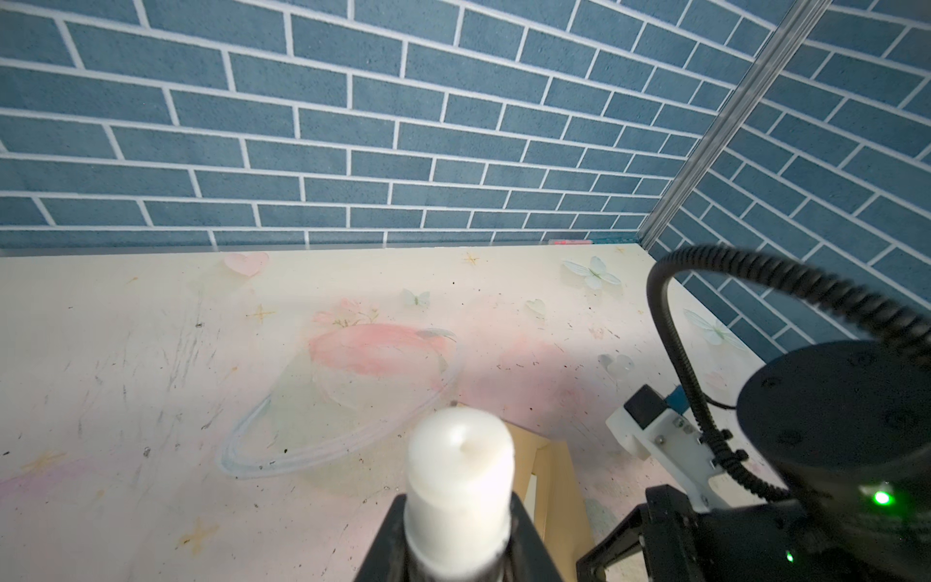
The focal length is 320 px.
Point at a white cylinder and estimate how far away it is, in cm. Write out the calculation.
Pixel: (460, 451)
Edge pixels: (407, 491), (510, 496)
Size in pixels = √((510 − 407)² + (496 − 491)²) = 103 px
Physical size ≈ 2.1 cm
Depth = focal length × physical size / size in pixels = 320 × 2.1 / 103 = 6.5 cm
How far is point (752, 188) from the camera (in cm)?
61.6
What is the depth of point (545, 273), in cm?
59.4
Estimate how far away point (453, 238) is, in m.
0.625
